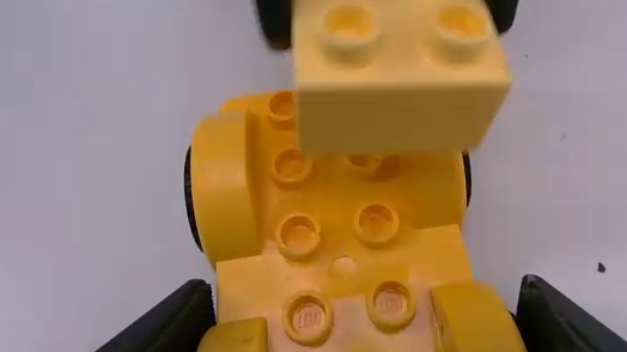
the block at x=402, y=71 from gripper fingertips (cm): 5.3
